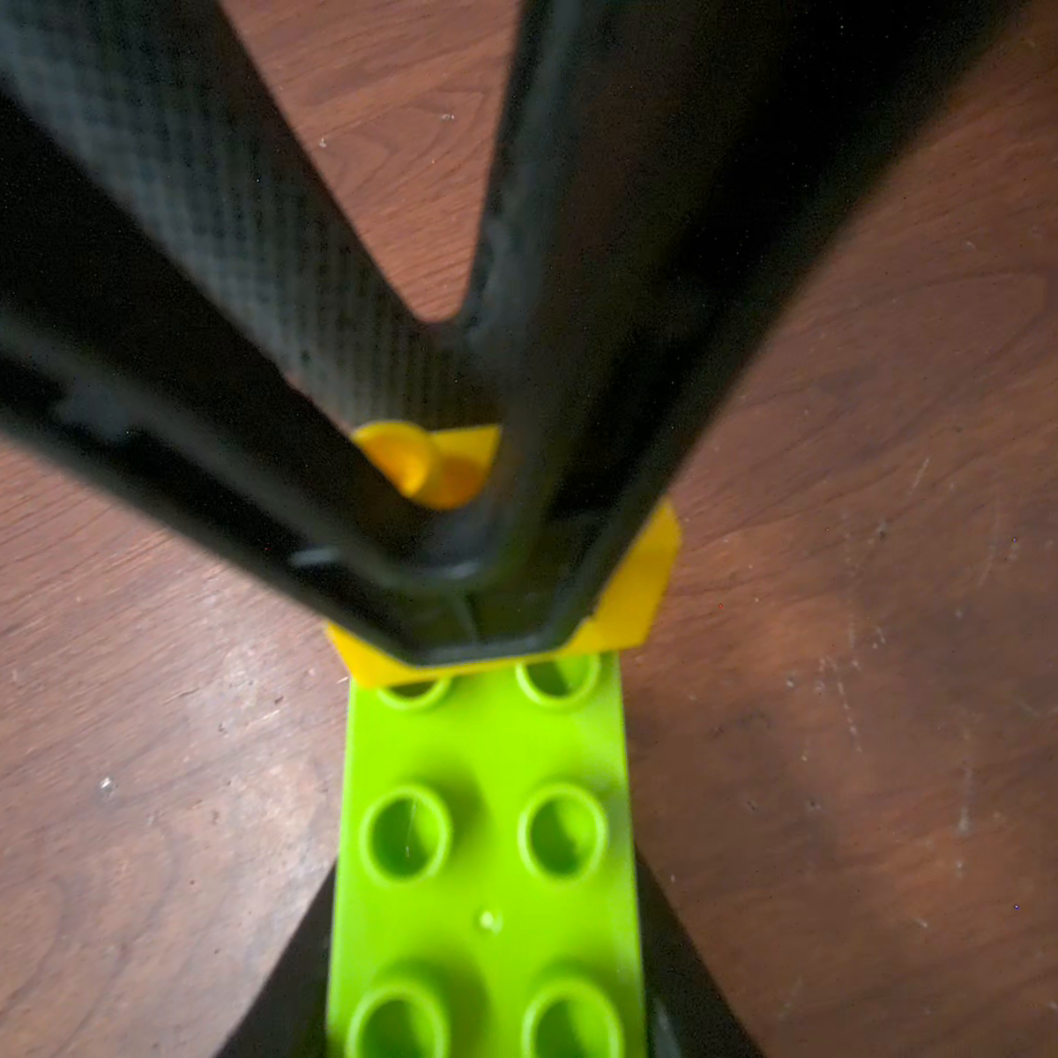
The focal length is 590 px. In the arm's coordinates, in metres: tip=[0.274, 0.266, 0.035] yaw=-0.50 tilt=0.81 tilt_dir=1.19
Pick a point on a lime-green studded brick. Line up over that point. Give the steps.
Lime-green studded brick: at (487, 957)
Where the gripper would land: (501, 857)
Offset right in the image: about 0.002 m
Offset up in the image: about -0.004 m
Image right, in the arm's axes = (cos(yaw), sin(yaw)) = (cos(-0.50), sin(-0.50)) = (0.878, -0.479)
Image up, in the arm's axes = (-sin(yaw), cos(yaw)) = (0.479, 0.878)
Move = offset right * image right + offset up * image up = 0.002 * (0.878, -0.479) + (-0.004) * (0.479, 0.878) = (0.000, -0.004) m
New position = tip + move = (0.274, 0.266) + (0.000, -0.004) = (0.274, 0.262) m
Length of the move = sqrt(0.000^2 + (-0.004)^2) = 0.004 m
Lined up before moving (within 0.02 m)? 0.004 < 0.02, so yes
